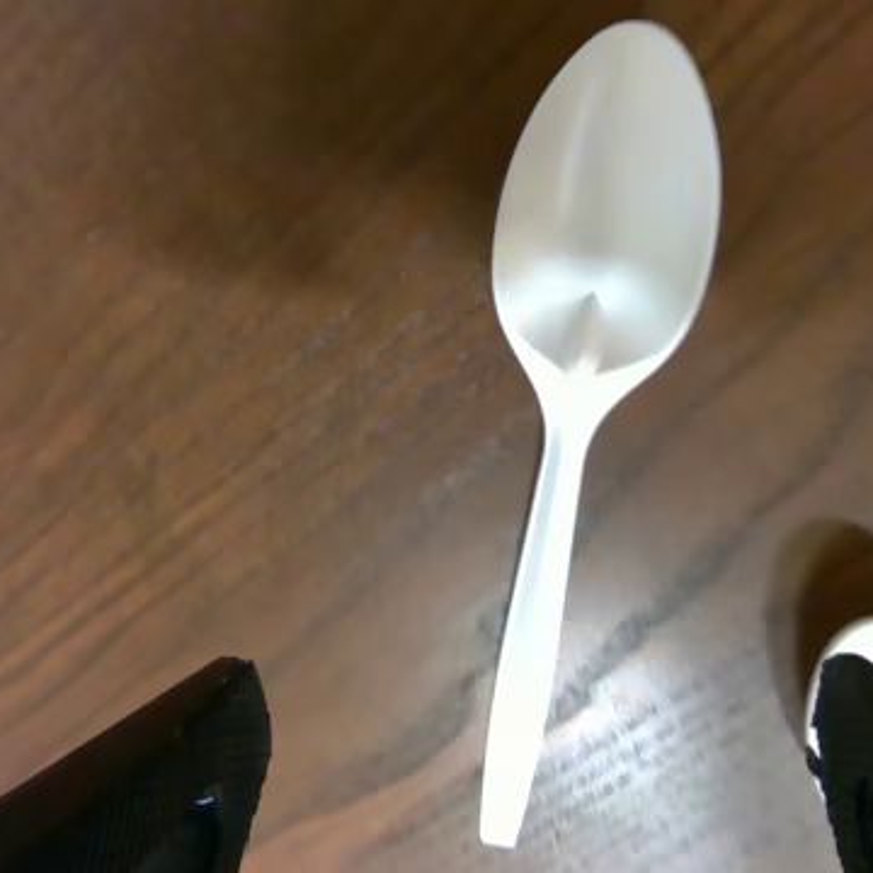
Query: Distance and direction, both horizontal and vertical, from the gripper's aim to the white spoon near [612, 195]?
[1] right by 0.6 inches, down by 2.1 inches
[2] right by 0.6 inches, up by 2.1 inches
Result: 2
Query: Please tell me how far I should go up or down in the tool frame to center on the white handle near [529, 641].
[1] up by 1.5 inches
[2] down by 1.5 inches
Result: 2
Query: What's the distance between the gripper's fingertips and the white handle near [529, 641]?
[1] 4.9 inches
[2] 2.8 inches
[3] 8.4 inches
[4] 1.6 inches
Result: 2
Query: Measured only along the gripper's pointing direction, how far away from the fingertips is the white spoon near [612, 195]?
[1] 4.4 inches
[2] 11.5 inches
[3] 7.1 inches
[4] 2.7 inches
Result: 4
